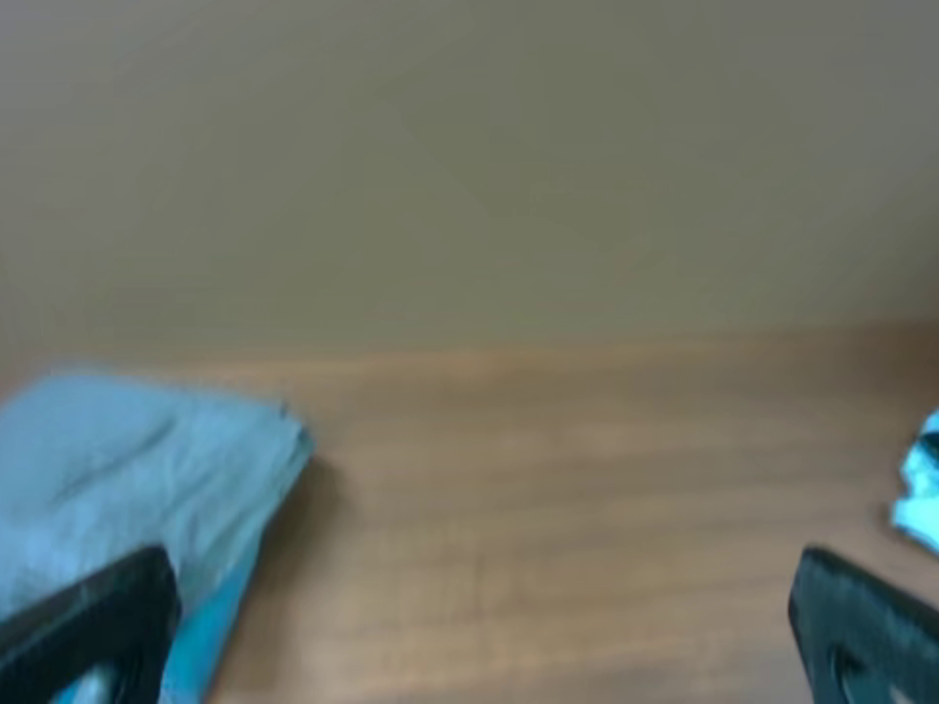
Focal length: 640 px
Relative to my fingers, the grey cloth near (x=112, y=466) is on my left.
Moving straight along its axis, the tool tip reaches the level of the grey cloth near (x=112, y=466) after 0.292 meters.
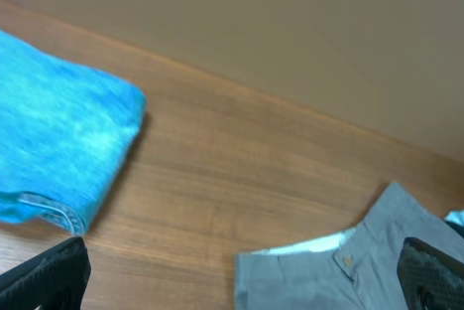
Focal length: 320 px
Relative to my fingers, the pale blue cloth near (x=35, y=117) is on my left.
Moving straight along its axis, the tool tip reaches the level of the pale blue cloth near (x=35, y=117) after 0.304 meters.
